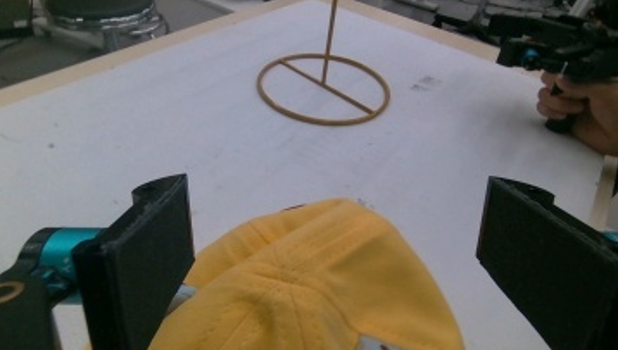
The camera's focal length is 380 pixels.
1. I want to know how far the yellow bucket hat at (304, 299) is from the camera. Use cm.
Close to 13.4 centimeters.
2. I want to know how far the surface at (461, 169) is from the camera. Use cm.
Close to 36.7 centimeters.
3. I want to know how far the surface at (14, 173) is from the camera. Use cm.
Close to 30.4 centimeters.
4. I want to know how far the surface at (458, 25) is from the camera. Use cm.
Close to 247.9 centimeters.
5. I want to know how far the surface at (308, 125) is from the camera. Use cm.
Close to 39.6 centimeters.
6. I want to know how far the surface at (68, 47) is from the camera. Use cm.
Close to 175.7 centimeters.
